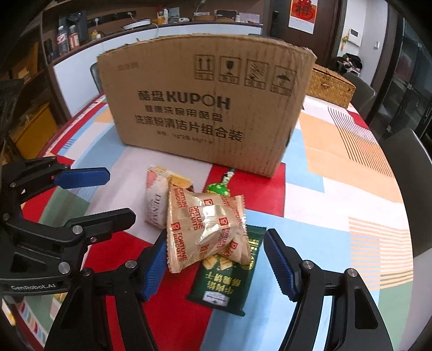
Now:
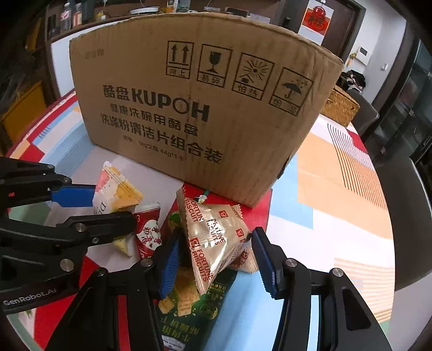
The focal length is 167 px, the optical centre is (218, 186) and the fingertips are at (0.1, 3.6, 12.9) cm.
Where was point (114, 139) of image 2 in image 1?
[148, 136]
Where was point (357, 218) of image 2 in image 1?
[365, 185]
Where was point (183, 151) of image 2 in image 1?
[211, 136]
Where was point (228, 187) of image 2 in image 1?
[249, 161]
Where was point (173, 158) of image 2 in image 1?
[203, 143]
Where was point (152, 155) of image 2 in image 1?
[184, 144]
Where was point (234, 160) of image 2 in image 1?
[251, 137]
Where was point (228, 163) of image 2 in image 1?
[248, 140]
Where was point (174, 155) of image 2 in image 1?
[204, 140]
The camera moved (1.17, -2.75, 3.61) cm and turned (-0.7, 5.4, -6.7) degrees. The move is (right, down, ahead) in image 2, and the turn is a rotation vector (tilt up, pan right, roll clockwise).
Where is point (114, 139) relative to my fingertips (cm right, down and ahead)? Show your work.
Same point in image 1: (148, 136)
Lens distortion: too large to triangulate
Estimated depth ≈ 15.2 cm
Right of the camera ≈ -11.5 cm
Down from the camera ≈ -5.1 cm
Offset = (right, down, depth) - fingertips = (-11.5, -5.1, 15.2) - (0.1, 3.6, 12.9) = (-11.6, -8.7, 2.3) cm
Between the fingers? no
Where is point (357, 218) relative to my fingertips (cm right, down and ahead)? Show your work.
Same point in image 1: (365, 185)
Lens distortion: too large to triangulate
Estimated depth ≈ 19.0 cm
Right of the camera ≈ 21.9 cm
Down from the camera ≈ 5.1 cm
Offset = (right, down, depth) - fingertips = (21.9, 5.1, 19.0) - (0.1, 3.6, 12.9) = (21.8, 1.5, 6.1) cm
Between the fingers? no
